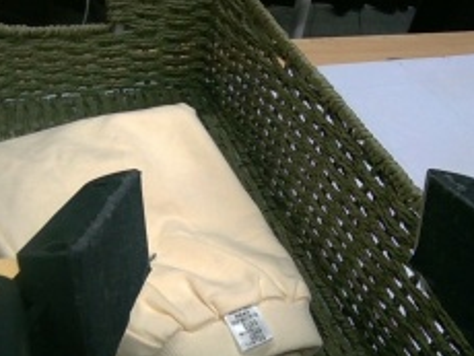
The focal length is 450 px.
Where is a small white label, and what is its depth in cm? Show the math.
Pixel: (250, 328)
Edge pixels: (239, 310), (258, 346)
Span in pixels = sqrt((258 - 239)^2 + (346 - 310)^2) = 41 px
True span: about 2.1 cm
Depth = focal length * true span / span in pixels = 450 * 2.1 / 41 = 23.0 cm
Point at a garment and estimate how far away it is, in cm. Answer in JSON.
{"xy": [180, 188], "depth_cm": 28.7}
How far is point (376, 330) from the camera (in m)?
0.26
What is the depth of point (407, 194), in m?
0.21
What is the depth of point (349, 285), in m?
0.27
